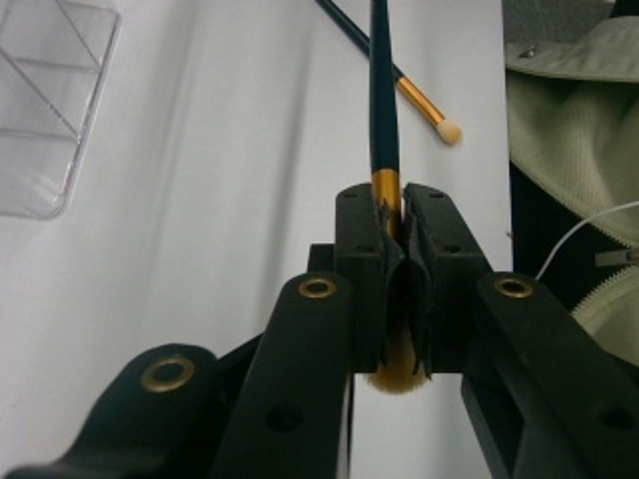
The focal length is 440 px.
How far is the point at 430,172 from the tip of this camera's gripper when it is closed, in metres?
0.14

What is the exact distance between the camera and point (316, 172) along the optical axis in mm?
233

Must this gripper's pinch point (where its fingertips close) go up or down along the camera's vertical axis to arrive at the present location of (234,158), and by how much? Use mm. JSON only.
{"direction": "up", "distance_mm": 45}

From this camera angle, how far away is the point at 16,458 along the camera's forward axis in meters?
0.19

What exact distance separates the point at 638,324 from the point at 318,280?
0.23 metres

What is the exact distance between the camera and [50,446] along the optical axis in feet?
0.63

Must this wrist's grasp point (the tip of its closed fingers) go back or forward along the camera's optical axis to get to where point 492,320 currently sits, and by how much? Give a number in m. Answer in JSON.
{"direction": "back", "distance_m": 0.045}

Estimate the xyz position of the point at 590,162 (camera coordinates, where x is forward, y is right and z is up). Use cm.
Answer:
(25.9, 17.2, 4.9)

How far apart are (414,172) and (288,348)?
0.19 m

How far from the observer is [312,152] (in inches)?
9.29

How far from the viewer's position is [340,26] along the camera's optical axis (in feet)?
0.85

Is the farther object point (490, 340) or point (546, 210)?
point (546, 210)

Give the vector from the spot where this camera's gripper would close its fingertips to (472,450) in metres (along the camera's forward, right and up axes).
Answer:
(0.086, 0.051, -0.097)

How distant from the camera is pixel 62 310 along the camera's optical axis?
20.7 cm

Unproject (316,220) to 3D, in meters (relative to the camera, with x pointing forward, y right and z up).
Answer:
(0.225, -0.001, 0.010)

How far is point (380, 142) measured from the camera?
10.9 centimetres

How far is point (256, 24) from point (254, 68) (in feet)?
0.10

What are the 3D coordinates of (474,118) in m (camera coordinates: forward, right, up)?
(0.247, 0.091, 0.071)

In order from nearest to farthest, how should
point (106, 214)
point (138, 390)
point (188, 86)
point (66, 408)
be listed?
point (138, 390)
point (66, 408)
point (106, 214)
point (188, 86)

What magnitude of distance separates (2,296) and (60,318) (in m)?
0.03

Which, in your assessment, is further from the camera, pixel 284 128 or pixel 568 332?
pixel 284 128

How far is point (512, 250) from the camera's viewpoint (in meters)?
0.23

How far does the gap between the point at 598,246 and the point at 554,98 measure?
118 millimetres

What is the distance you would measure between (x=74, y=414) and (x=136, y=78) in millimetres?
169

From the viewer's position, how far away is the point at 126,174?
227mm

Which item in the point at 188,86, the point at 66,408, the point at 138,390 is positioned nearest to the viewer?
the point at 138,390
